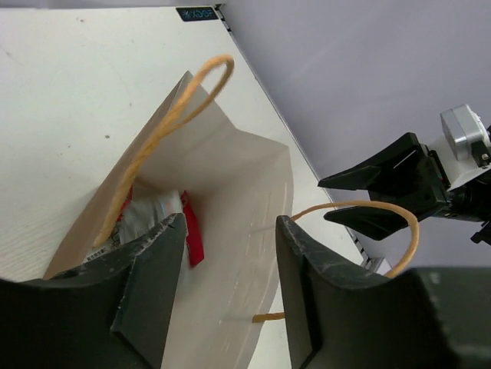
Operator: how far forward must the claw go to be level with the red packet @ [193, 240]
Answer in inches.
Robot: Close to 3.3 inches.
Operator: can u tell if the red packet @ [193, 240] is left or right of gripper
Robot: It's left for the red packet @ [193, 240].
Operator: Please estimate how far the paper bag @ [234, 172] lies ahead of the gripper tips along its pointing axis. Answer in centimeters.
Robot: Roughly 11.9 centimeters.
